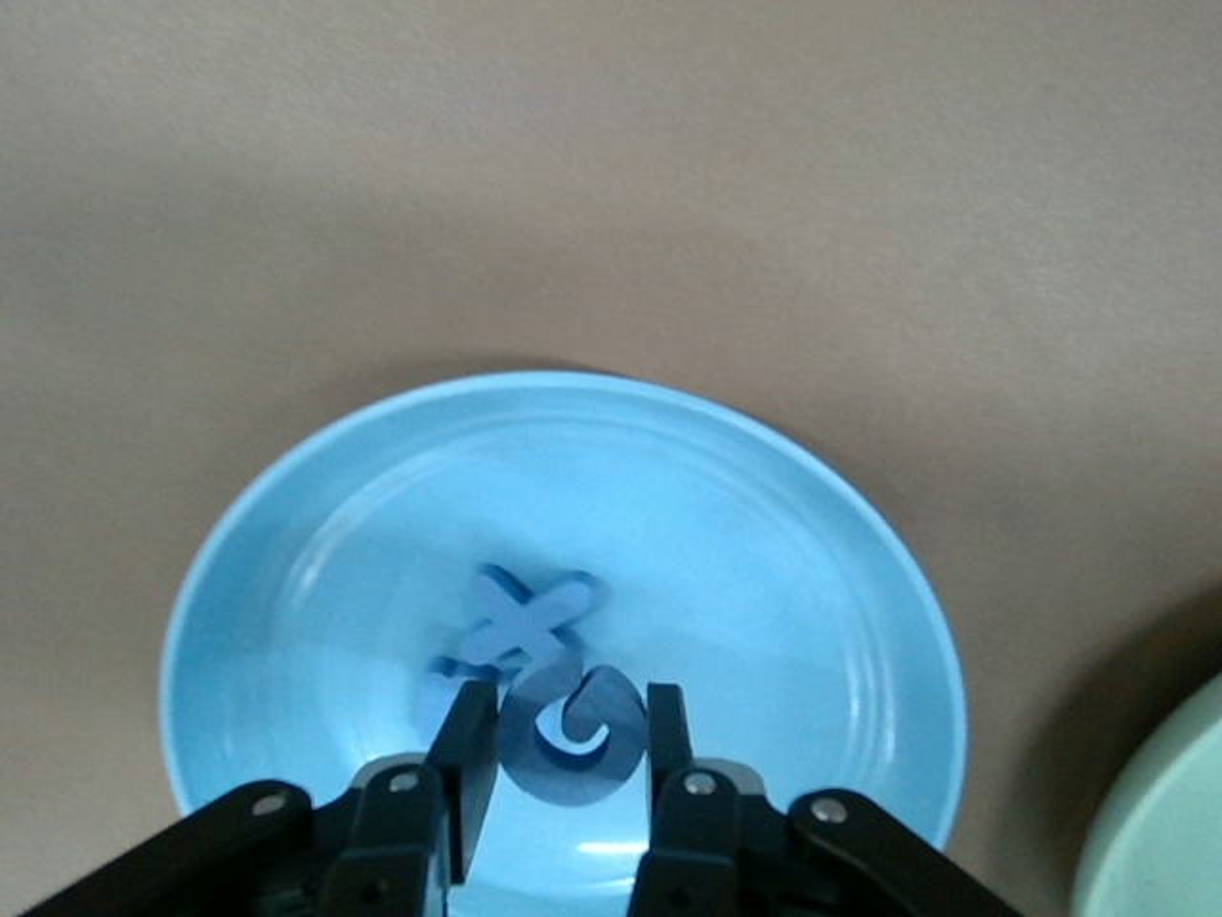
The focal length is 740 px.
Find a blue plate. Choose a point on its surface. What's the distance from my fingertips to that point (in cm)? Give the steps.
Where the fingertips would meet: pixel (570, 746), depth ≈ 16.4 cm
Blue plate: pixel (739, 577), depth ≈ 18.8 cm
Forward = object depth - fingertip depth = 18.8 - 16.4 = 2.4 cm
Right of the fingertips ≈ 4.2 cm
Down from the fingertips ≈ -3.4 cm
Straight-line distance = sqrt(forward^2 + right^2 + down^2) = sqrt(2.4^2 + 4.2^2 + (-3.4)^2) = 5.9 cm
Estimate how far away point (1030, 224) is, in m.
0.169
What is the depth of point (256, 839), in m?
0.101
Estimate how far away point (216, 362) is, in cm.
18.4
